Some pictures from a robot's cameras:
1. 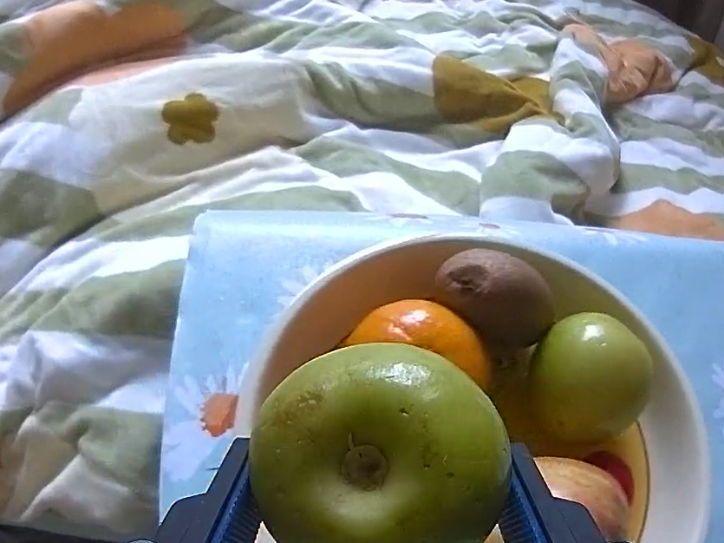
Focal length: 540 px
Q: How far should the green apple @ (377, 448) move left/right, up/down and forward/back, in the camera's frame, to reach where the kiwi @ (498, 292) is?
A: 4.5 cm to the right; 3.1 cm up; 11.4 cm forward
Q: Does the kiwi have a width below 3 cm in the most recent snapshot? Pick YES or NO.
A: NO
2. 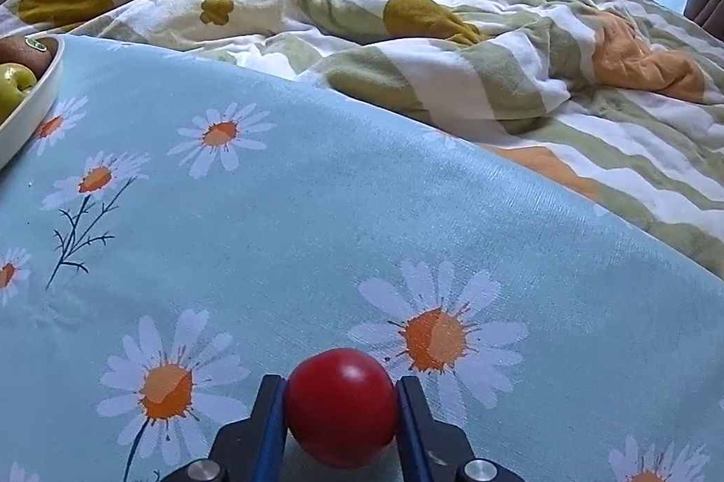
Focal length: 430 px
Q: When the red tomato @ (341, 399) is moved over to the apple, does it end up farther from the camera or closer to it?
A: farther
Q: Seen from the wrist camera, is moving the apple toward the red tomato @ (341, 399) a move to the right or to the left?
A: right
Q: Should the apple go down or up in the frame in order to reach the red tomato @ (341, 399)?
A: down
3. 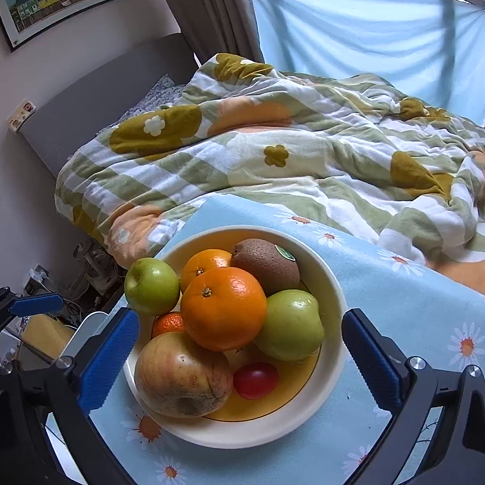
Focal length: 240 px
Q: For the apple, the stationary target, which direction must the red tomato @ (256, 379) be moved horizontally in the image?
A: left
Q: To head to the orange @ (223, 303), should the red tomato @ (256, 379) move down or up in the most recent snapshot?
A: up
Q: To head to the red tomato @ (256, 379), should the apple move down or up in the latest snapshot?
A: down
